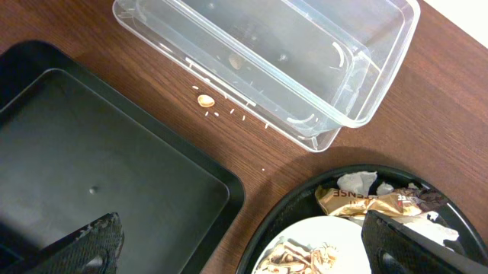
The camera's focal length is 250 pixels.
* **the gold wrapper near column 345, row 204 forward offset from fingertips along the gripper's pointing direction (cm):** 14.0
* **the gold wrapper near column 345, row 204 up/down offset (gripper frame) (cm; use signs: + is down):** +11.3
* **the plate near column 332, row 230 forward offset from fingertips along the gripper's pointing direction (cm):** 13.8
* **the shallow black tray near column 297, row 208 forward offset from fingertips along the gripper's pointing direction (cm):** 16.1
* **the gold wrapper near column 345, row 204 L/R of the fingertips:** right
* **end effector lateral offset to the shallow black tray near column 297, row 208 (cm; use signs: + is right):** +6.4
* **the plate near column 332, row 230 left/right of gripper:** right
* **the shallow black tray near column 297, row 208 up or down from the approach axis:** down
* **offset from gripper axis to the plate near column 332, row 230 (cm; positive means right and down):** (+10.2, +15.0)
